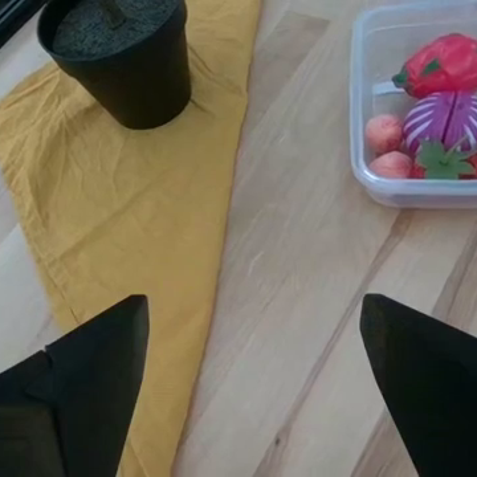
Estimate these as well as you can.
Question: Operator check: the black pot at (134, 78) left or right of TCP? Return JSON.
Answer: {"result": "left"}

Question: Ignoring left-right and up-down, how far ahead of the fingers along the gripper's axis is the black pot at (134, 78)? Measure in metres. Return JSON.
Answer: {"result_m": 0.26}

